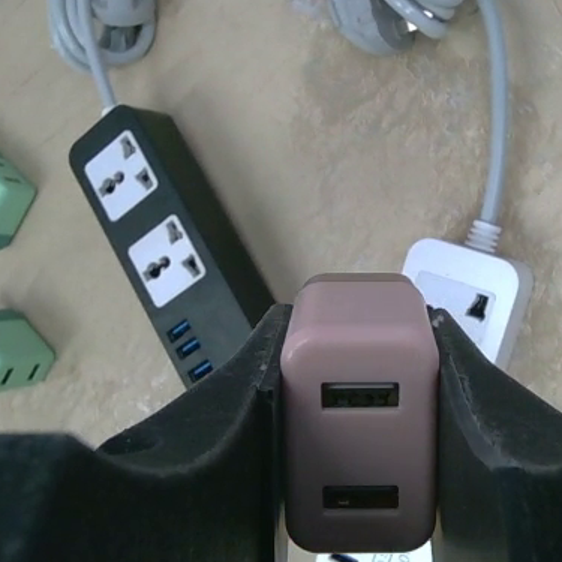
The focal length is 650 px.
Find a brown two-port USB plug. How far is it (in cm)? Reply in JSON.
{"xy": [358, 430], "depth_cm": 10.4}
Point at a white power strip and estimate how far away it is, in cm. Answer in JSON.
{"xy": [472, 295], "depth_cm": 26.2}
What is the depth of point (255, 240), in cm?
33.7
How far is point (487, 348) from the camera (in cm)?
25.8
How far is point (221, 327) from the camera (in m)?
0.302
